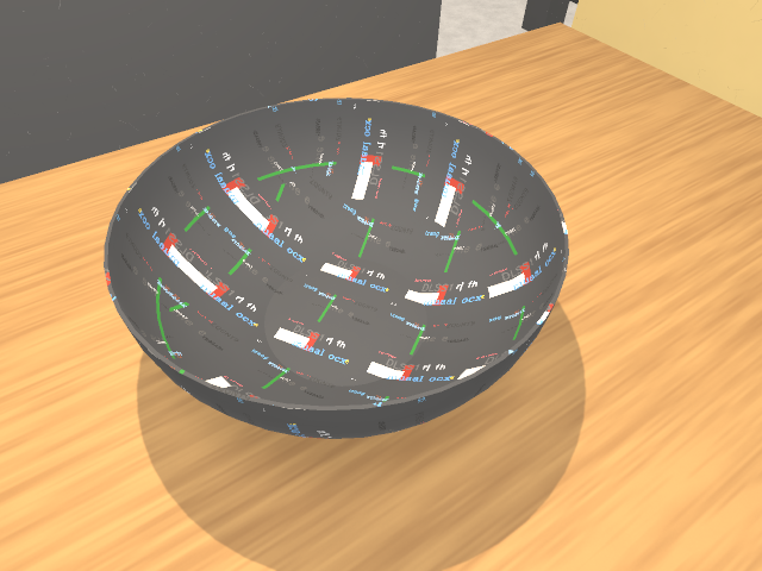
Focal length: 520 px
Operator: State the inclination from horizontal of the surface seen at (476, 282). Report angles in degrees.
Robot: 39
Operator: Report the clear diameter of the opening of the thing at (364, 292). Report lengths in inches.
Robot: 9
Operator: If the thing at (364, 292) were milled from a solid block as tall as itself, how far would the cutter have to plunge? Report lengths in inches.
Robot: 3
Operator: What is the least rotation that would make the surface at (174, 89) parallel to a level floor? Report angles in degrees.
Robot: 90
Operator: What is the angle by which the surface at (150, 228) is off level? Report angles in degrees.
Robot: 74
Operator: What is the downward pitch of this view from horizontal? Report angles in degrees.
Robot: 48
